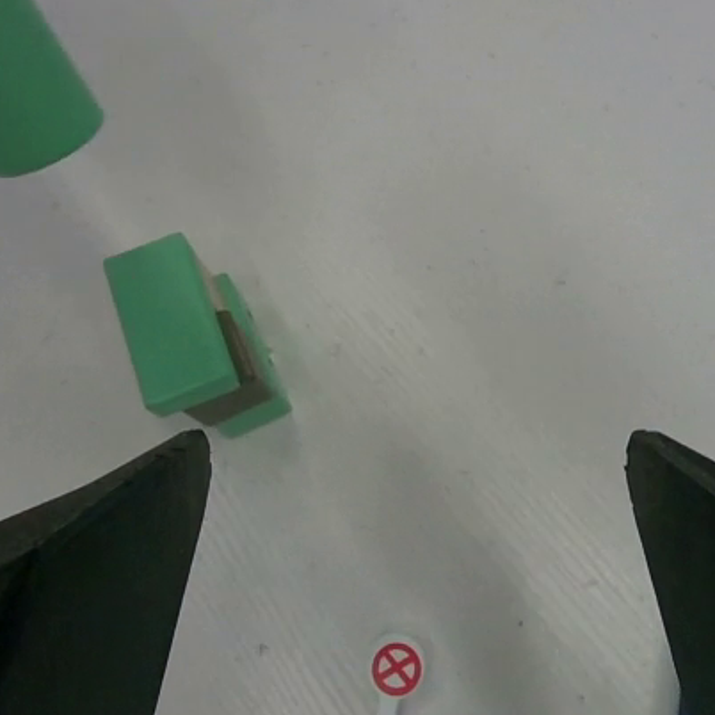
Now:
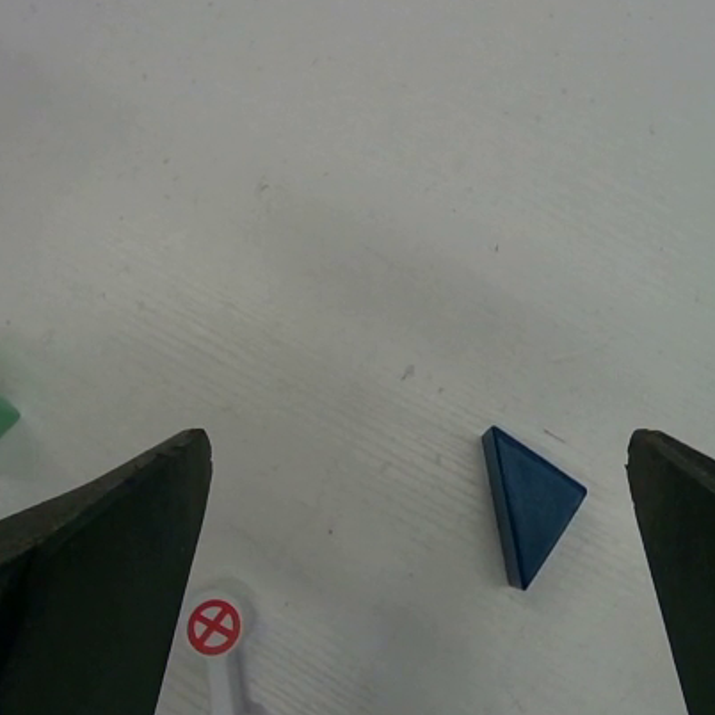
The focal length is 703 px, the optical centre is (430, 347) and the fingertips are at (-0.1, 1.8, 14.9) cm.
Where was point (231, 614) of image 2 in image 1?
[414, 661]
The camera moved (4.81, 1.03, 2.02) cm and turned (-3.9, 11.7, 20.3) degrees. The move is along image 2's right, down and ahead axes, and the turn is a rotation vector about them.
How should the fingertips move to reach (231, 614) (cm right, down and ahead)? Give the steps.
Same point in image 1: (414, 661)
Lens distortion: small
Without the rotation = (414, 661) rotated by (3.9, -11.7, -20.3) degrees = (374, 620)
Parallax in x = 374 - 231 = 143 px
Pixels from centre = 374 - 430 = -56 px
Depth = (focal length × move right - pixels from centre × move ahead) / parallax = (703 × 4.81 - (-56) × 2.02) / 143 = (3381.43 - (-113.12)) / 143 = 3494.55 / 143 = 24.4 cm
Right of the camera ≈ -7.0 cm
Down from the camera ≈ 9.4 cm
From the fingertips = (right, down, depth) - fingertips = (-7.0, 9.4, 24.4) - (-0.1, 1.8, 14.9) = (-6.9, 7.6, 9.5) cm
Would closing now pinch that exact spot? no
